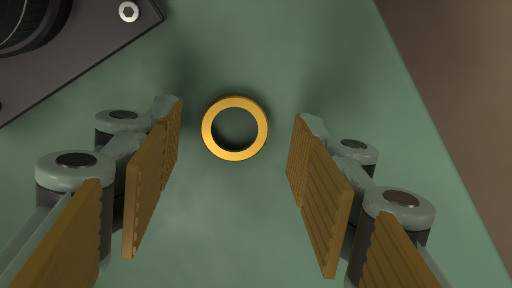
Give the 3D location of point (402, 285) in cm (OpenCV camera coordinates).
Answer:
(3.4, 3.3, 10.3)

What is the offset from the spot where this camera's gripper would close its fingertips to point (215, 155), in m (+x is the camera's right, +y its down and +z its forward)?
(-0.013, 0.002, 0.040)

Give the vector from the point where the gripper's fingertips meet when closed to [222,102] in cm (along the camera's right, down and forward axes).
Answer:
(-0.8, -2.5, 3.0)

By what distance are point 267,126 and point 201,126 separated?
0.035 metres

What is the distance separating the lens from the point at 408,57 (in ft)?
3.683

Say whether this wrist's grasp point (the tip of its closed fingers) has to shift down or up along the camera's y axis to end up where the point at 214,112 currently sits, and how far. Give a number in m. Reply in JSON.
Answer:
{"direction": "up", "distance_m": 0.020}

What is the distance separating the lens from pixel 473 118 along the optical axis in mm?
1182

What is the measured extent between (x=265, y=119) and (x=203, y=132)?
0.110 feet

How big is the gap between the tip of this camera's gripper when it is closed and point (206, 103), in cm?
5.1

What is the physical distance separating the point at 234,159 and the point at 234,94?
0.116ft

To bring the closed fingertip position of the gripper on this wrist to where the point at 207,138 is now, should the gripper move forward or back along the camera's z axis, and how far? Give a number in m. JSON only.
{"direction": "forward", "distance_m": 0.036}

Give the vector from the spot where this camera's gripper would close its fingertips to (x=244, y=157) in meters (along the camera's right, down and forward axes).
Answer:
(0.003, 0.004, 0.040)

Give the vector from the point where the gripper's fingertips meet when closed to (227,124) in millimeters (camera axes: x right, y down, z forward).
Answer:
(-7, -15, 45)

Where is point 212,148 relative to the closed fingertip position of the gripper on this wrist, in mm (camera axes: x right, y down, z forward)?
(-14, -1, 38)

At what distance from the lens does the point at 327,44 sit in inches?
9.17

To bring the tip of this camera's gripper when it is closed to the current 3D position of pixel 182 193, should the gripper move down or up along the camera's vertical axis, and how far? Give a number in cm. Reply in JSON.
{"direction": "down", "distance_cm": 2.5}

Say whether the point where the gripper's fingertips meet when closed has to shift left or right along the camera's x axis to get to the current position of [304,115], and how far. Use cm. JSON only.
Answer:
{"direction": "right", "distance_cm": 3.3}

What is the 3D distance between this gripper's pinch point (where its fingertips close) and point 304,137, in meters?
0.032

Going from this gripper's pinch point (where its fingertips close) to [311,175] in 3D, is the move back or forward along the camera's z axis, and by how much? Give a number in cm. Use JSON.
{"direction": "back", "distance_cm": 2.5}

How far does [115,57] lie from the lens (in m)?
0.230
